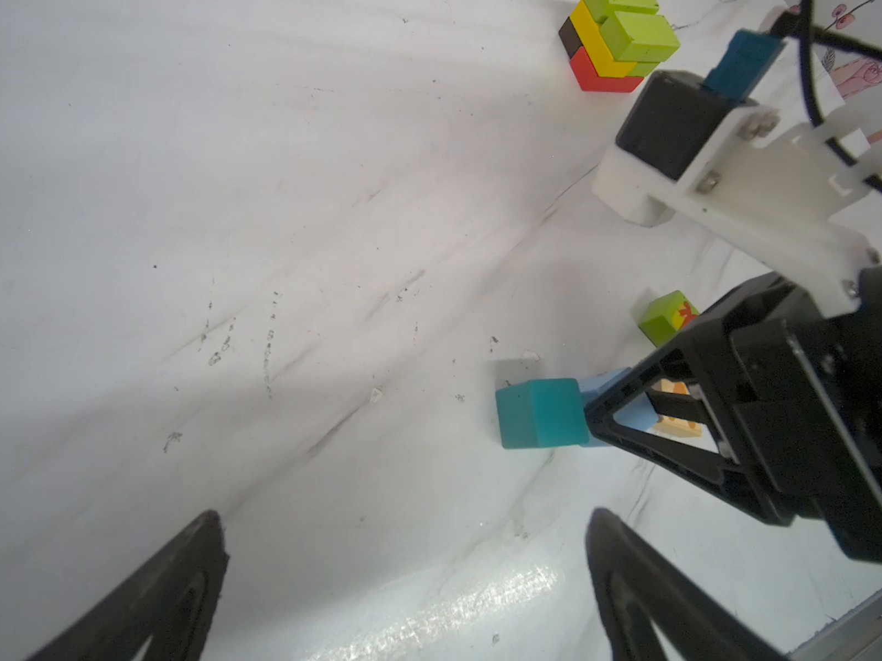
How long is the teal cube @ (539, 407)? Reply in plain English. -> Estimated 0.041 meters.
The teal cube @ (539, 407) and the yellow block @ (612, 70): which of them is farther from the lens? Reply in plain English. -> The yellow block is further away.
